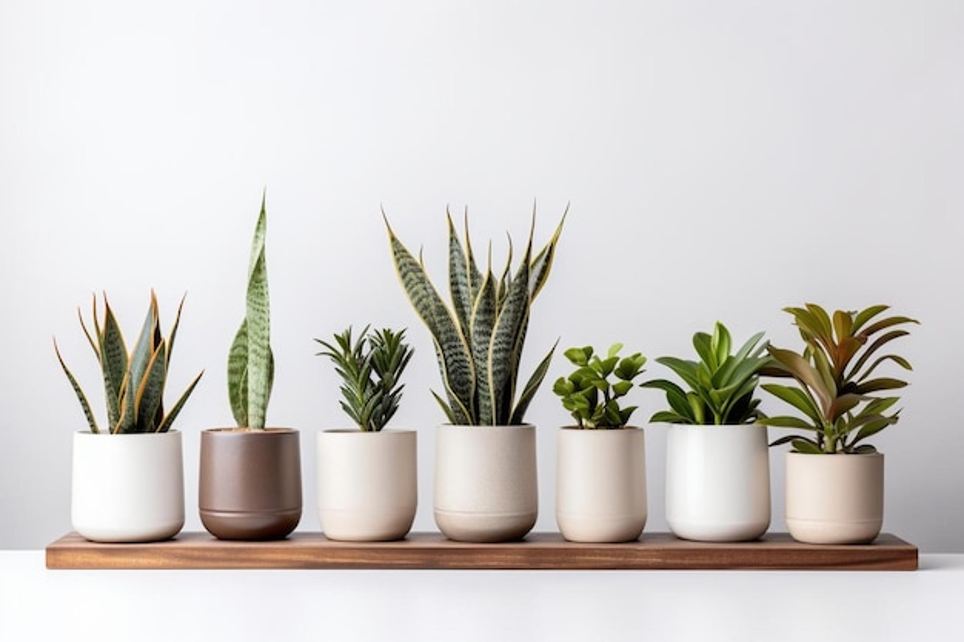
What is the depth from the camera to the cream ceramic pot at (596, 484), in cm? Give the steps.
Edges: (601, 429), (601, 543)
Actual size across the view ≈ 12.1 cm
Apparent size = 543 - 429 = 114 px
Focal length ≈ 1100 px
Distance = focal length · actual size / apparent size = 1100 · 12.1 / 114 = 116.8 cm
